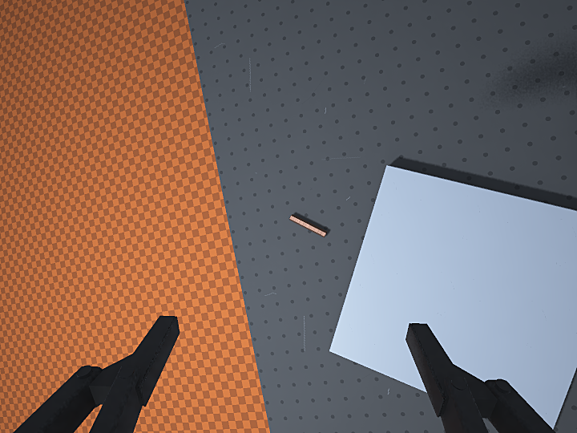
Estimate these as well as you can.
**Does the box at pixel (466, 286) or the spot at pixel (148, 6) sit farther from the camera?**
the spot at pixel (148, 6)

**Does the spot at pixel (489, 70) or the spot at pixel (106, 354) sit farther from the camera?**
the spot at pixel (106, 354)

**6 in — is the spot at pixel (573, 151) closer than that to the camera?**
no

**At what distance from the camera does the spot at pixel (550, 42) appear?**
13.2 in

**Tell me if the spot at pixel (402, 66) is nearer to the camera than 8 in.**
no

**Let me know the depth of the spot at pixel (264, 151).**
16.9 in

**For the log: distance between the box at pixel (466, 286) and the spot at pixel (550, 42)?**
11.0 in

